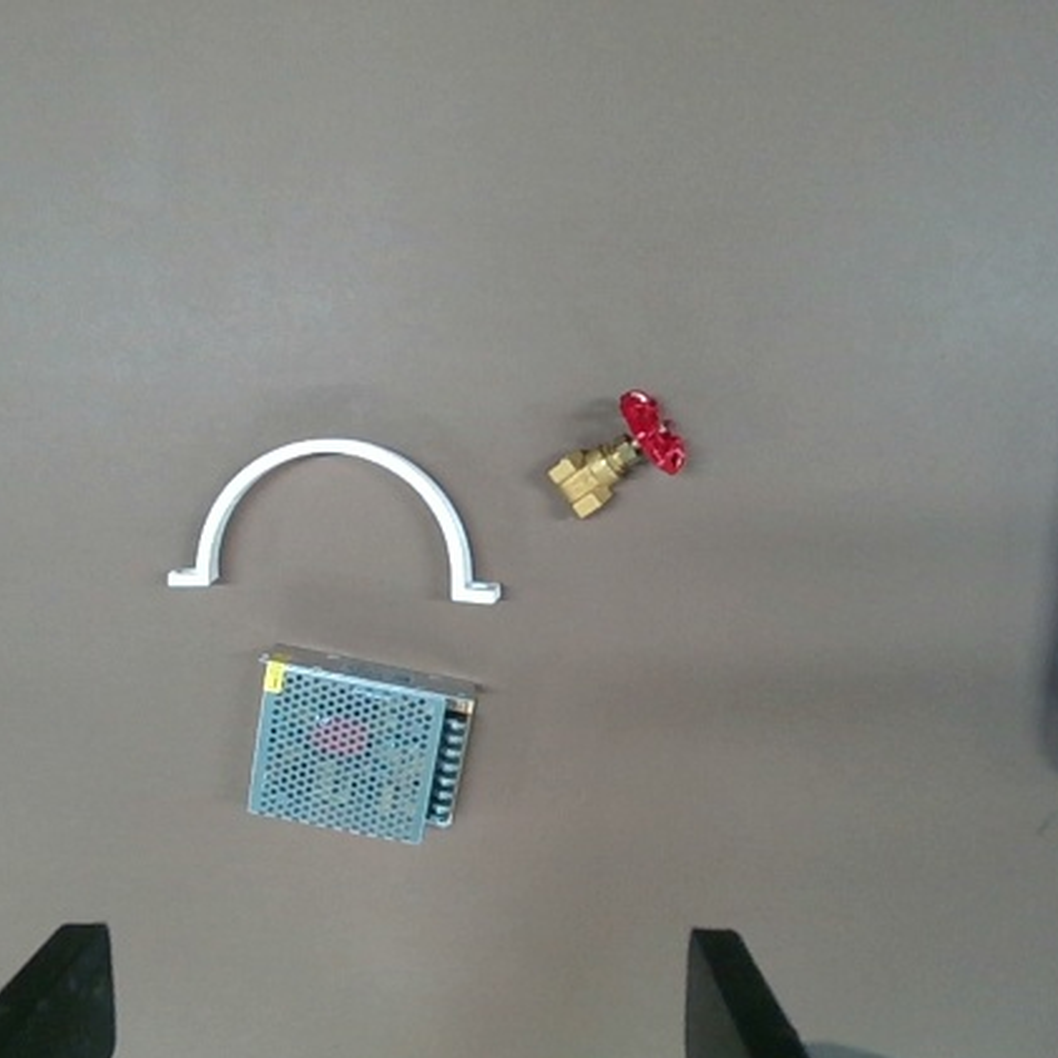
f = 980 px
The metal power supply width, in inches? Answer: 4.9 inches.
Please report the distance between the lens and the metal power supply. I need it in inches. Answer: 23.1 inches.
